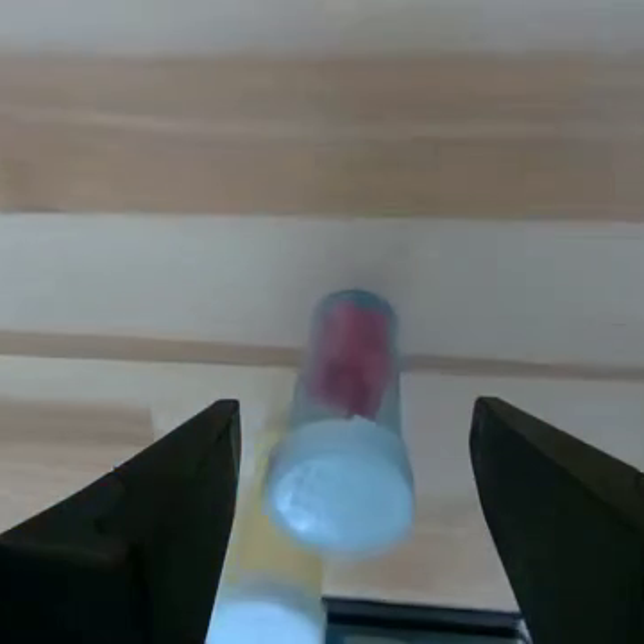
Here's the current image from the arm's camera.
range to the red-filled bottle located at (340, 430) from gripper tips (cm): 1.2
